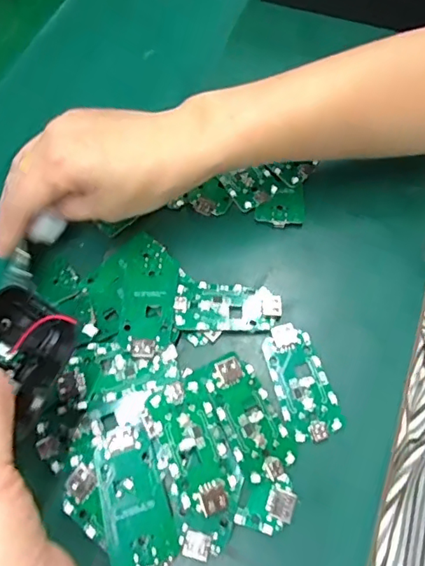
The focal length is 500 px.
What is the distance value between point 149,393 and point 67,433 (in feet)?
0.163

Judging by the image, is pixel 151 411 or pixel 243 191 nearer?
pixel 151 411

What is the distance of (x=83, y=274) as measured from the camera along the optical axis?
1.052ft

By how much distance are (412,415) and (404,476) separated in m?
0.045

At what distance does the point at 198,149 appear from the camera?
0.866 ft

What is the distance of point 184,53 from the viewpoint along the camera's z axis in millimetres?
419

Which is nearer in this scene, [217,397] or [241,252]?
[217,397]

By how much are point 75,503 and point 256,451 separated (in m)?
0.093

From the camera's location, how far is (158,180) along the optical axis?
267 millimetres

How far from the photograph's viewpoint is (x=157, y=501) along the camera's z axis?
0.862 feet

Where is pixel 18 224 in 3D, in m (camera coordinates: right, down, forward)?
(-0.107, -0.033, 0.281)

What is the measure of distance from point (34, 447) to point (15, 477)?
106 millimetres

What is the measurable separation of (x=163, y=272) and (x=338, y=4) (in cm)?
27.6

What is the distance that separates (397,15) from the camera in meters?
0.392

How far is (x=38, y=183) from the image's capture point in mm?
263

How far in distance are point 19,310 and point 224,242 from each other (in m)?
0.139

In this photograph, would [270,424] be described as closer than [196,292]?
Yes

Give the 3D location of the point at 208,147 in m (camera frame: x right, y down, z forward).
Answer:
(-0.002, -0.073, 0.265)

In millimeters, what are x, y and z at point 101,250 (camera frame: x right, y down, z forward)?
(-72, -21, 330)

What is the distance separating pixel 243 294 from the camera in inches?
12.26

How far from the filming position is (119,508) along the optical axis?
0.260 metres

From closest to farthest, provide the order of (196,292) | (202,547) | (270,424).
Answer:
(202,547), (270,424), (196,292)

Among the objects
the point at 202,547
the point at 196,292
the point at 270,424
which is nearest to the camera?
the point at 202,547
